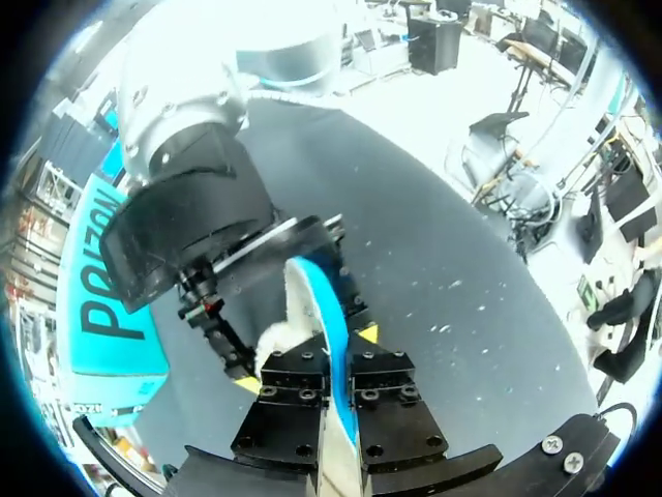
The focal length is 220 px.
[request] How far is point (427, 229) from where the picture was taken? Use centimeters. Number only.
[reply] 18.4
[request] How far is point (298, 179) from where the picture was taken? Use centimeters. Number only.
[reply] 22.6
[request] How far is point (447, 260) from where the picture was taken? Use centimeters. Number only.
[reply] 17.3
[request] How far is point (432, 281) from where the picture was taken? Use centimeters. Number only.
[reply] 17.0
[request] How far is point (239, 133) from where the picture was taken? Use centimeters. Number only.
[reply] 28.2
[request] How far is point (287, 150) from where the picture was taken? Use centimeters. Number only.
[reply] 24.5
